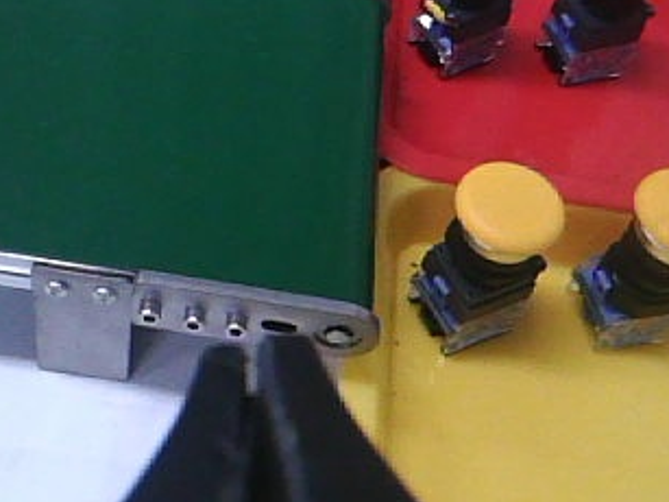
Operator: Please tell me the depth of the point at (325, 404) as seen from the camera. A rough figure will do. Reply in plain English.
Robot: I'd say 10 centimeters.
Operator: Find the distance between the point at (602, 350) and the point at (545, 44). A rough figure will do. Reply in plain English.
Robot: About 16 centimeters, straight-line.
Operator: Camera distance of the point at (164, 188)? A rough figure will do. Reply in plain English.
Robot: 36 centimeters or so.
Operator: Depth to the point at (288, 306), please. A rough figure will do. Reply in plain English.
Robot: The camera is 34 centimeters from the point at (288, 306).
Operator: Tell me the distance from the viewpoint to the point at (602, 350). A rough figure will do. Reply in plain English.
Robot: I'd estimate 43 centimeters.
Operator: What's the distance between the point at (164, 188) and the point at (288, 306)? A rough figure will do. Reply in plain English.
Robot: That's roughly 6 centimeters.
